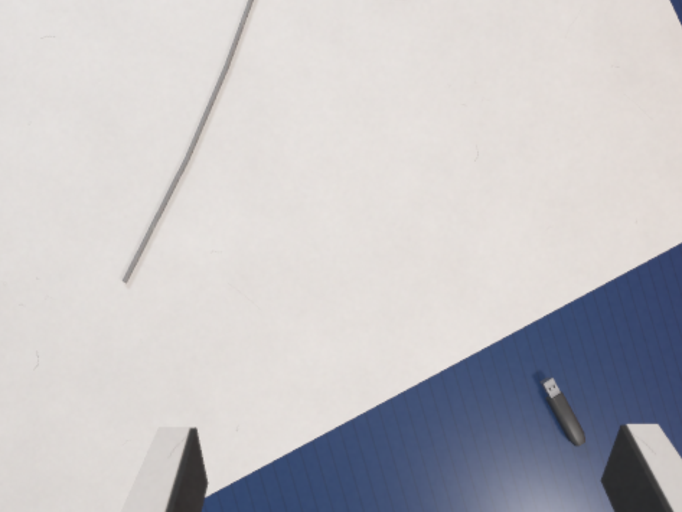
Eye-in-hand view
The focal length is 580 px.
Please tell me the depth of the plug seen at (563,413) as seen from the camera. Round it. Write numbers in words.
Thirty-nine centimetres.
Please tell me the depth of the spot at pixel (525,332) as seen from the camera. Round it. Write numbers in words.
Forty-one centimetres.
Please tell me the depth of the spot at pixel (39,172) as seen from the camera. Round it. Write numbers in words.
Thirty-seven centimetres.
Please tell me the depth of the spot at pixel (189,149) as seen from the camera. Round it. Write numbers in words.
Thirty-eight centimetres.
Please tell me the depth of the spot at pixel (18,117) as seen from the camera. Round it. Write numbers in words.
Thirty-seven centimetres.
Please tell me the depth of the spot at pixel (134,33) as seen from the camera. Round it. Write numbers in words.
Thirty-nine centimetres.
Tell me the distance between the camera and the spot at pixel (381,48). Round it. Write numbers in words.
Forty-one centimetres.
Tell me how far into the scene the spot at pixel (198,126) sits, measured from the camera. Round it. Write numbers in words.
Thirty-eight centimetres.
